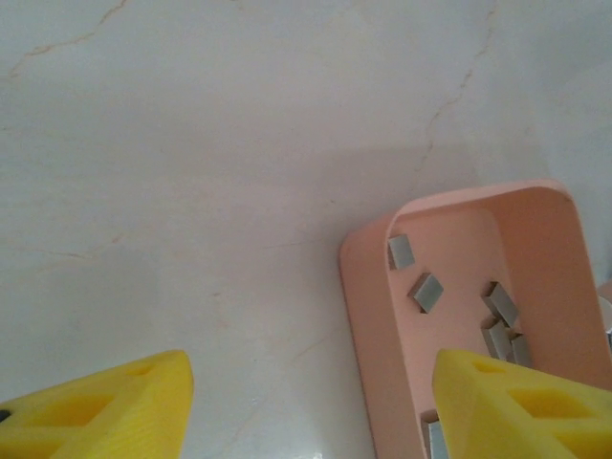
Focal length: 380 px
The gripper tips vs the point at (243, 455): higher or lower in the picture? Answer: In the picture, the gripper tips appear higher than the point at (243, 455).
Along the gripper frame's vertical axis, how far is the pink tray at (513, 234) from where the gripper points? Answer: You'd move 2.9 centimetres down.
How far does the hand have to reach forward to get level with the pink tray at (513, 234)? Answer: Around 13.5 centimetres forward.
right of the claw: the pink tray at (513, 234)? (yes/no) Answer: yes
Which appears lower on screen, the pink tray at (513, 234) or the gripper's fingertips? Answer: The gripper's fingertips are lower in the image.
